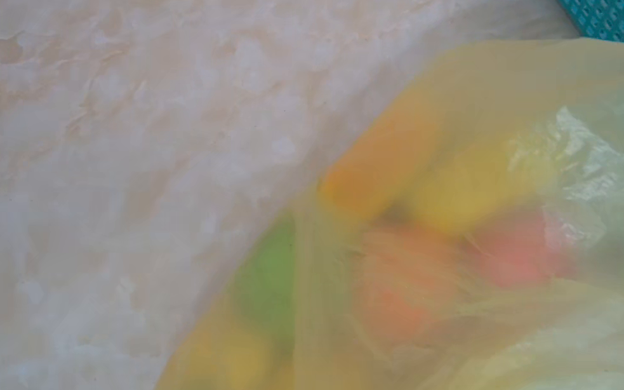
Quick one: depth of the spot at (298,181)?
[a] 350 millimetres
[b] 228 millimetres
[a] 350 millimetres

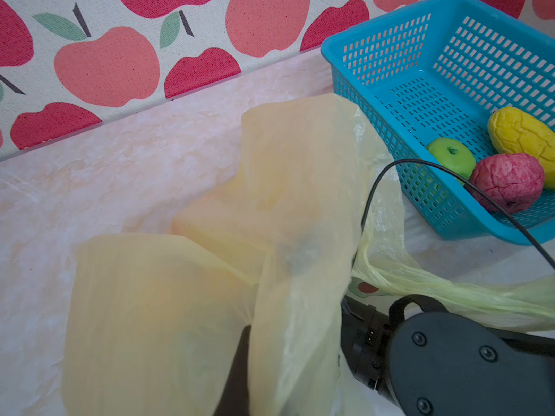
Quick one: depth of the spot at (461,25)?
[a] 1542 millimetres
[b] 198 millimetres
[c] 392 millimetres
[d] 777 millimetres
[c] 392 millimetres

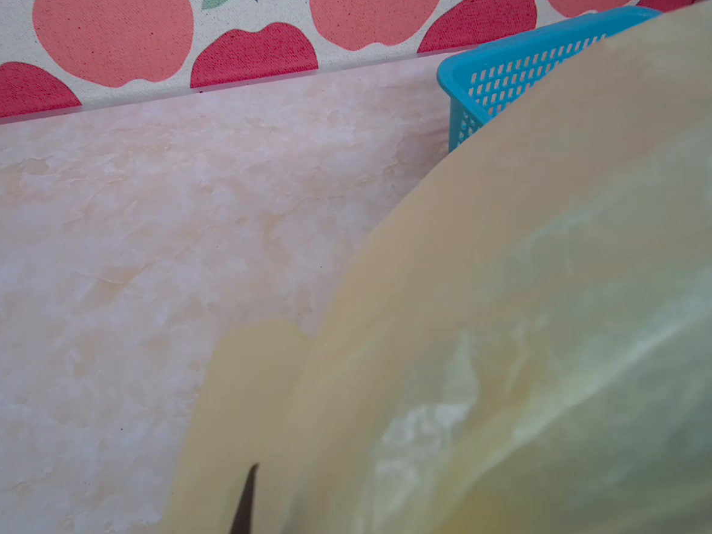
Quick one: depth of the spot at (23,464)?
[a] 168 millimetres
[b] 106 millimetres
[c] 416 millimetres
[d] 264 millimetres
[d] 264 millimetres

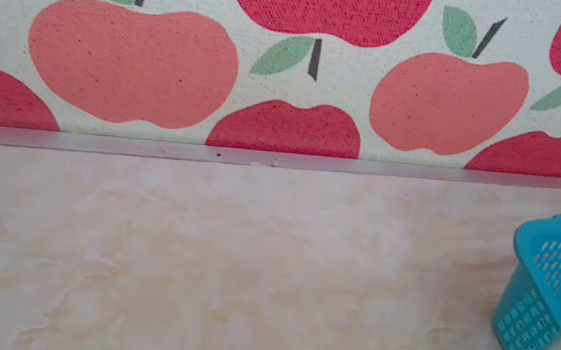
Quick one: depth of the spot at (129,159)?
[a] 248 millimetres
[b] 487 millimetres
[b] 487 millimetres

